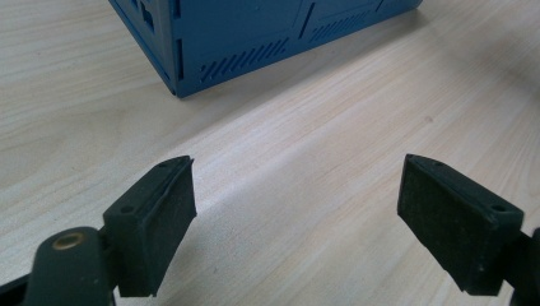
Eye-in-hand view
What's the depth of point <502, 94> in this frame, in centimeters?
approx. 23.5 centimeters
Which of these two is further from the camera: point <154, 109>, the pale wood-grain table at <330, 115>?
the pale wood-grain table at <330, 115>
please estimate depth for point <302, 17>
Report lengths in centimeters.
approx. 16.2 centimeters
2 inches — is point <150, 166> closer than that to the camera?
no
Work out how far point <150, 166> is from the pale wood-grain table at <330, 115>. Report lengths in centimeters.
approx. 11.0 centimeters
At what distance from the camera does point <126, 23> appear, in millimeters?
approx. 167 millimeters
